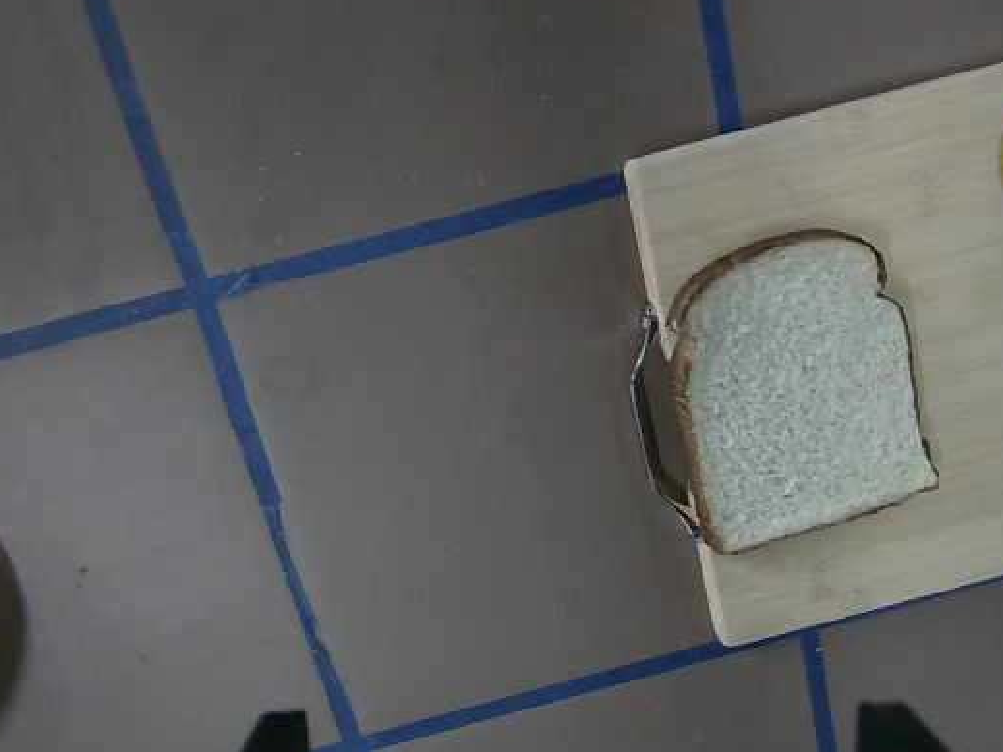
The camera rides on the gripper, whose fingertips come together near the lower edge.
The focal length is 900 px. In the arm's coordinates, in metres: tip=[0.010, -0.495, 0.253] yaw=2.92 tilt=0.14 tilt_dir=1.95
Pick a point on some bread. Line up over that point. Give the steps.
Bread: at (791, 374)
Where the gripper would land: (492, 406)
Error right in the picture ≈ 0.128 m
Error up in the picture ≈ 0.015 m
Picture right, in the arm's axes = (cos(yaw), sin(yaw)) = (cos(2.92), sin(2.92)) = (-0.976, 0.220)
Picture up, in the arm's axes = (-sin(yaw), cos(yaw)) = (-0.220, -0.976)
Move = error right × picture right + error up × picture up = 0.128 × (-0.976, 0.220) + 0.015 × (-0.220, -0.976) = (-0.128, 0.014) m
New position = tip + move = (0.010, -0.495) + (-0.128, 0.014) = (-0.118, -0.481) m
Distance to move = √((-0.128)² + 0.014²) = 0.129 m
Lined up to begin with (within 0.02 m)? 0.129 ≥ 0.02, so no
